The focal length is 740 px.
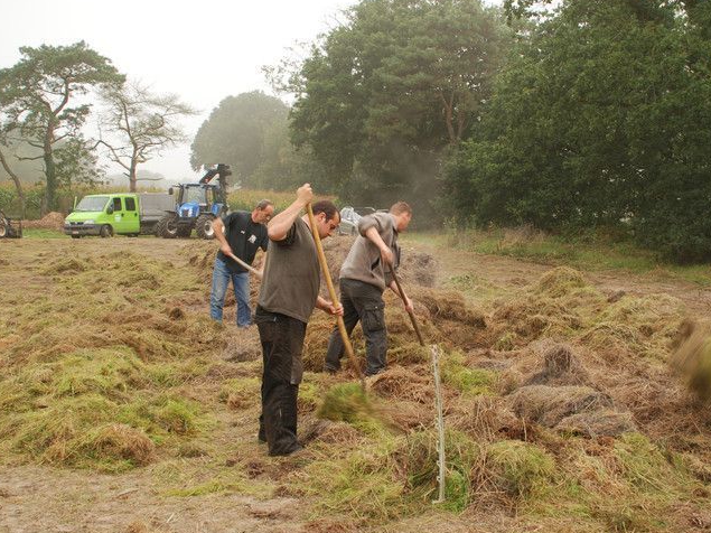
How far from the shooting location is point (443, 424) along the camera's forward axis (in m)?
4.38

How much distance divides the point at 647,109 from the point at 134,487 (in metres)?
14.5

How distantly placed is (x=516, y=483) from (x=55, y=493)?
256 centimetres

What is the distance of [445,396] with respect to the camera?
583 centimetres

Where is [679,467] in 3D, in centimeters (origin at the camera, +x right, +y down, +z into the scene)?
(199, 124, 444)

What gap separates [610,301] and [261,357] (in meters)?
5.61

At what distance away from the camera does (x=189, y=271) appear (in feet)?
50.3

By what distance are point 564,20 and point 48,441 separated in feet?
54.3

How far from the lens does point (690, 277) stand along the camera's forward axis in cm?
1561

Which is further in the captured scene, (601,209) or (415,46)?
(415,46)

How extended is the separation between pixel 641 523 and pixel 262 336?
251cm

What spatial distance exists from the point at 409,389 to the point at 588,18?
14689 millimetres

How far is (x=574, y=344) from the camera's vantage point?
7.85 metres

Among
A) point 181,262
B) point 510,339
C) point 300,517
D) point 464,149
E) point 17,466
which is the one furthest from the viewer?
point 464,149

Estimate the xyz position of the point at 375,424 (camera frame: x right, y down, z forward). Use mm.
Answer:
(139, 1080, 5018)

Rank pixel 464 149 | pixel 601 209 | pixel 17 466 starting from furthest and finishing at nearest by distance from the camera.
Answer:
pixel 464 149 > pixel 601 209 > pixel 17 466

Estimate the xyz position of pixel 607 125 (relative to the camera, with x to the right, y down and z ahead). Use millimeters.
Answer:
(6074, -3389, 17496)

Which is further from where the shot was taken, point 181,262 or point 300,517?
point 181,262

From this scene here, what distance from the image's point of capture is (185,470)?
15.0ft

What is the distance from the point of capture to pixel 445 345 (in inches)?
309

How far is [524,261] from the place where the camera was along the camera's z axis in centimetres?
2034

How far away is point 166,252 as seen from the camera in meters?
20.7

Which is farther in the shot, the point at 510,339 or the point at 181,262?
the point at 181,262
